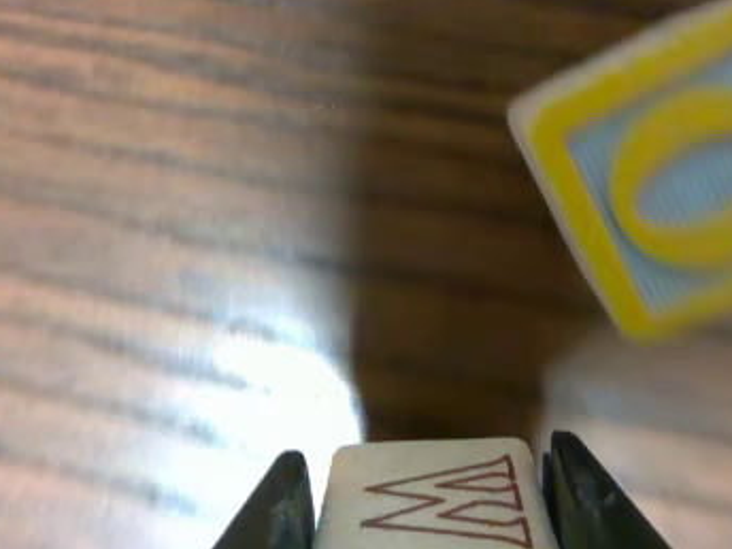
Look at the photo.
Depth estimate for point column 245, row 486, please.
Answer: roughly 12.4 cm
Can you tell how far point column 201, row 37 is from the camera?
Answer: roughly 10.5 cm
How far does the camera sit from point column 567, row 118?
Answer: roughly 7.1 cm
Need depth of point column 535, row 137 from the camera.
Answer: roughly 7.3 cm
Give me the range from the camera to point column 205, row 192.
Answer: roughly 11.1 cm
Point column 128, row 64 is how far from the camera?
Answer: roughly 10.7 cm
